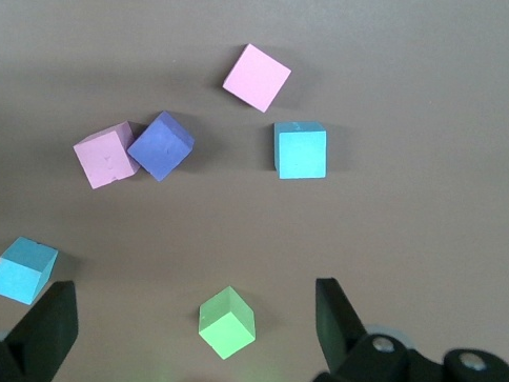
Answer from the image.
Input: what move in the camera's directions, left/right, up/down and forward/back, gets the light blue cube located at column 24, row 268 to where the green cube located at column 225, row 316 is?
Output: Right: 27.8 cm, down: 7.0 cm, forward: 1.3 cm
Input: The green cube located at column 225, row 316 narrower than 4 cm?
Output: Nope
